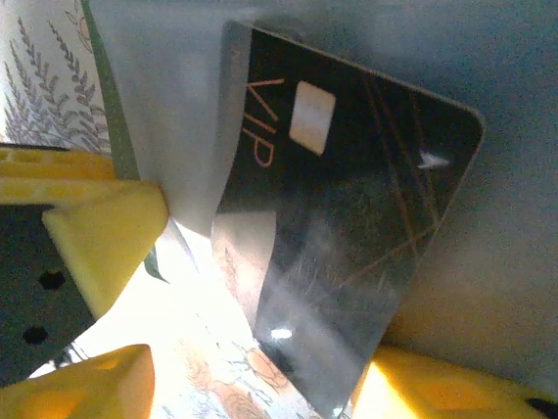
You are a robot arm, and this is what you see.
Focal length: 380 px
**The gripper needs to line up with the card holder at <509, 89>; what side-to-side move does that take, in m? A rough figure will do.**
right: 0.04 m

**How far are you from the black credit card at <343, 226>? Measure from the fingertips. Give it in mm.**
42 mm

